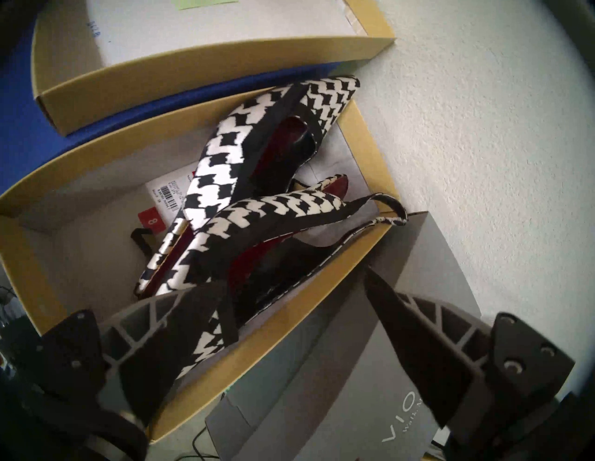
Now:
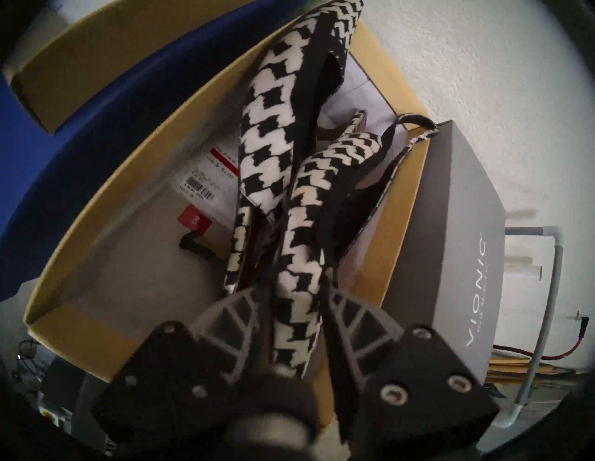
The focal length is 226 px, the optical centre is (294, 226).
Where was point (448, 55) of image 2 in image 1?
[445, 149]
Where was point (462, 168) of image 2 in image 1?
[424, 258]
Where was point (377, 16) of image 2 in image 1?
[385, 103]
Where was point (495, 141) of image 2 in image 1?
[482, 242]
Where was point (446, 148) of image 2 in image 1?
[411, 235]
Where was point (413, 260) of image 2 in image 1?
[342, 332]
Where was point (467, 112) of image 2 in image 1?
[456, 207]
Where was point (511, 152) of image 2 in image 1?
[498, 256]
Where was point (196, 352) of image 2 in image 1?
on the gripper
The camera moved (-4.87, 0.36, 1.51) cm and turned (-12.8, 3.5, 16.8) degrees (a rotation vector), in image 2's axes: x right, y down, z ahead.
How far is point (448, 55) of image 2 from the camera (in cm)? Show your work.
In image 1: (445, 149)
Lens distortion: too large to triangulate
Estimated depth ≈ 19.7 cm
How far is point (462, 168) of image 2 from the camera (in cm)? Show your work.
In image 1: (424, 258)
Lens distortion: too large to triangulate
Estimated depth ≈ 18.7 cm
